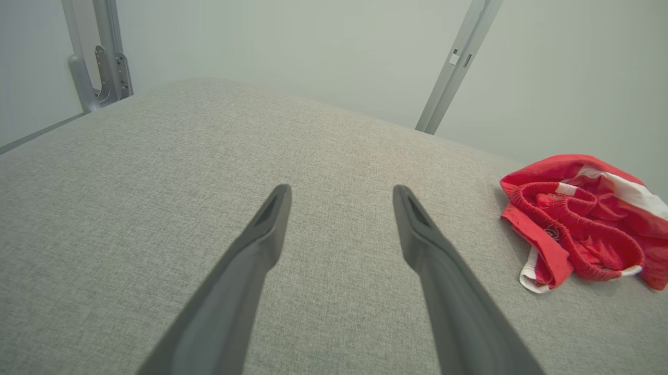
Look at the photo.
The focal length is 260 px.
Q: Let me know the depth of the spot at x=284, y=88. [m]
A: around 0.786 meters
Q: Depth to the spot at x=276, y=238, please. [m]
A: around 0.086 meters
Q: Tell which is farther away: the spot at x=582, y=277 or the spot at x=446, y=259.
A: the spot at x=582, y=277
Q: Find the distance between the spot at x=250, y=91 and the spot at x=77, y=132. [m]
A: around 0.246 meters
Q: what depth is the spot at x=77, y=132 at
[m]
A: around 0.264 meters
